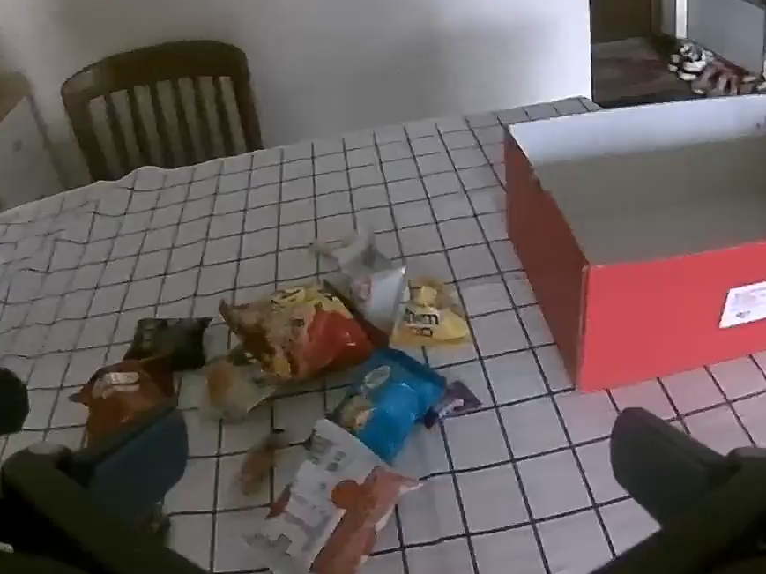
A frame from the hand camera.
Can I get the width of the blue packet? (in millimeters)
49 millimeters

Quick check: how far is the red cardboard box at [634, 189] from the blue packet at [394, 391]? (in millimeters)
311 millimeters

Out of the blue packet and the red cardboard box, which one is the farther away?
The red cardboard box

